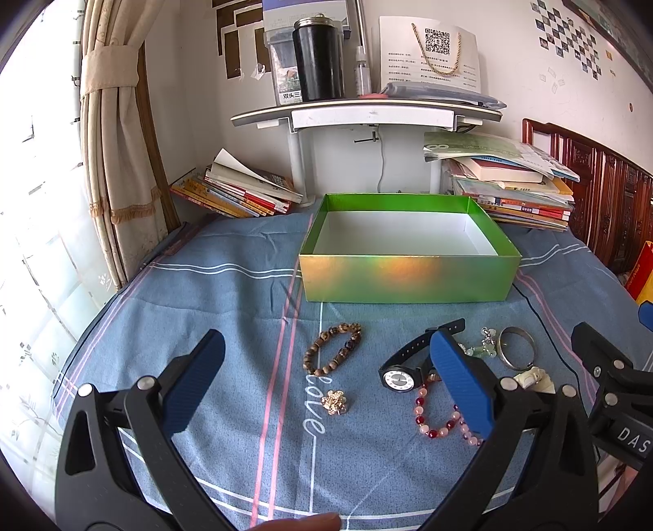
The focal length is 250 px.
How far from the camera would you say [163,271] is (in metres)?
0.417

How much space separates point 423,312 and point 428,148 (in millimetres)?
286

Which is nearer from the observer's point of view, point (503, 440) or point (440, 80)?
point (503, 440)

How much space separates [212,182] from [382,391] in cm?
51.7

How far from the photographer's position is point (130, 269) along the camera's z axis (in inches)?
15.67

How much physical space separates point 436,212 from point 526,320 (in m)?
0.255

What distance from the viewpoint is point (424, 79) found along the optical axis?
0.396 m

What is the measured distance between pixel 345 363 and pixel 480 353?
0.147 metres

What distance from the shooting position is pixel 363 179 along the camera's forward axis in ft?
2.145

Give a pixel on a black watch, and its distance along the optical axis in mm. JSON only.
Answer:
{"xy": [402, 378], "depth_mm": 195}

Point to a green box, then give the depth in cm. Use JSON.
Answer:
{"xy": [408, 278], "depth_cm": 27.7}

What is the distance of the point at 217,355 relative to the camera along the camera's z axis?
9.4cm

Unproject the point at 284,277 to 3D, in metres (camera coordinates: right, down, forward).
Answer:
(-0.062, 0.026, 0.370)

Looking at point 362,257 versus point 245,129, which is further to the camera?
point 245,129

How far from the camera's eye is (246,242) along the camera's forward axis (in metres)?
0.474

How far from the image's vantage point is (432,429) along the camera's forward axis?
165mm

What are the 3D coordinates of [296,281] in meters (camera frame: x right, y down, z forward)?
(-0.043, 0.032, 0.359)

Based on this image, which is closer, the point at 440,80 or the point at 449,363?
the point at 449,363

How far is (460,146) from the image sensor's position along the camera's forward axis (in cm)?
37.5

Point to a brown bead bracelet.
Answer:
[332,348]
